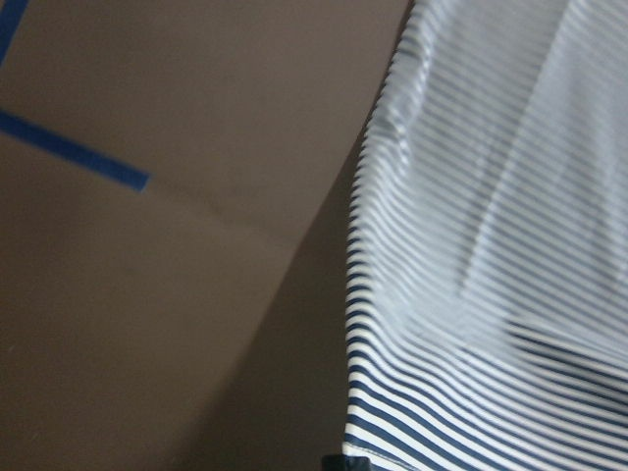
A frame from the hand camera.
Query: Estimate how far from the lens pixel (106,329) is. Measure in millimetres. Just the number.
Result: 243
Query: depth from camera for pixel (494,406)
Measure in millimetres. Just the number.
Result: 274
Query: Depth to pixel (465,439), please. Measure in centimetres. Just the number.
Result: 25.3
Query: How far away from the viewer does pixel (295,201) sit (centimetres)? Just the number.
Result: 25.0
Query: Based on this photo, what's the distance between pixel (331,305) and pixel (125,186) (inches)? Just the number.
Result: 5.0
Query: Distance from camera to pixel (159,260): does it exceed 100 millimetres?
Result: yes
